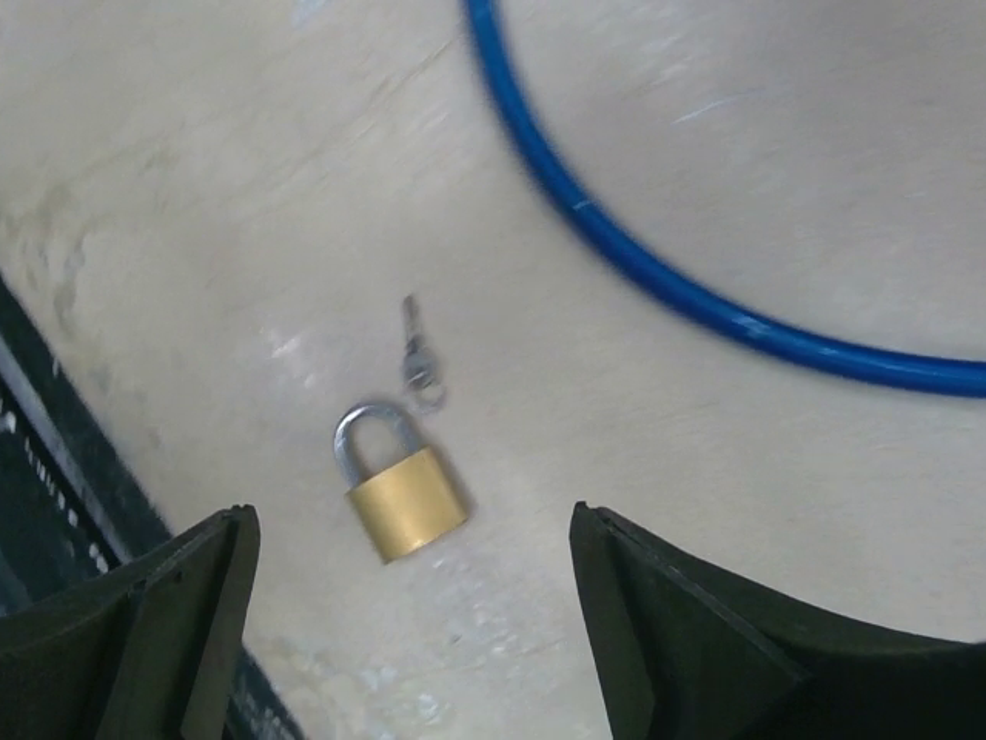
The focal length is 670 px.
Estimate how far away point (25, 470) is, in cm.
29.6
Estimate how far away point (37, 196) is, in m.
0.29
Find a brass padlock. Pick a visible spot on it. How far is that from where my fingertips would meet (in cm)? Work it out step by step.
Where the fingertips would meet: at (414, 497), depth ≈ 14.8 cm
Brass padlock: at (409, 504), depth ≈ 24.7 cm
Ahead = object depth − fingertip depth = 24.7 − 14.8 = 9.9 cm
Right of the fingertips ≈ -0.3 cm
Down from the fingertips ≈ 2.0 cm
Straight-line distance = √(ahead² + right² + down²) = √(9.9² + (-0.3)² + 2.0²) = 10.1 cm
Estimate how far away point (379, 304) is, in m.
0.26
